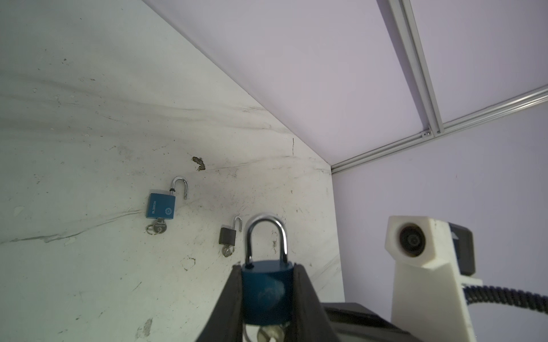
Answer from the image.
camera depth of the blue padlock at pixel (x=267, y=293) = 2.9in.
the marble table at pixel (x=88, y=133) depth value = 10.7in.
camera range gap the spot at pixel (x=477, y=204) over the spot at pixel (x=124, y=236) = 11.1in.
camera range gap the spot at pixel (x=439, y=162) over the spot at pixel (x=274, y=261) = 21.6in.
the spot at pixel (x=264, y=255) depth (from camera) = 17.1in.
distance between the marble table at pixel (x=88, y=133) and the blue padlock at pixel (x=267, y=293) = 13.1in.
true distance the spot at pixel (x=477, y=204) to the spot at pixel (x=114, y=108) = 35.1in.
